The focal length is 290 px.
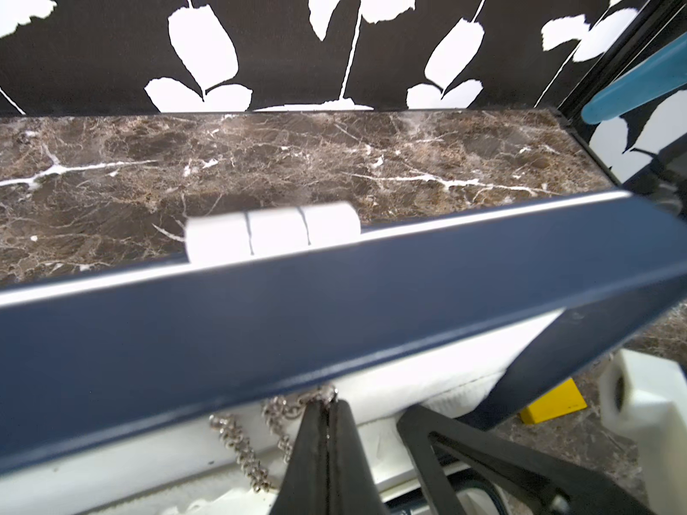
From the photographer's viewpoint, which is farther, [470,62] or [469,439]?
[470,62]

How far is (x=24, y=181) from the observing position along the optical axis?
289 mm

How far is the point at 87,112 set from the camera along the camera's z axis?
14.55 inches

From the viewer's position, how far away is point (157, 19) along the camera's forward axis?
1.026 ft

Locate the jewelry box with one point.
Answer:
[326,320]

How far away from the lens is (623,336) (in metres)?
0.111

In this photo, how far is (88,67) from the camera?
1.082 feet

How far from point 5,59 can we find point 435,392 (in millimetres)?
532

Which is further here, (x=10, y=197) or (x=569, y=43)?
(x=569, y=43)

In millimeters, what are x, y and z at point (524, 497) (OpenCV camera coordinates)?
(79, 98, 133)

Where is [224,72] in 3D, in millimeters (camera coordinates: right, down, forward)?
(-163, -237, 380)

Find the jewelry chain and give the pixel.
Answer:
(235, 438)

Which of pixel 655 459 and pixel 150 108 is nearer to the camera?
pixel 655 459

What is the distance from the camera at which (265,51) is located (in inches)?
14.72

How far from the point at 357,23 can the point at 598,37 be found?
42.3cm

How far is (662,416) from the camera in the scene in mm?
133

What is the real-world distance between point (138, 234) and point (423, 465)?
309 millimetres

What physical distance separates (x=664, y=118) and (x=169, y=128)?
75.1cm

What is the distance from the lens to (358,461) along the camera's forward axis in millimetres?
69
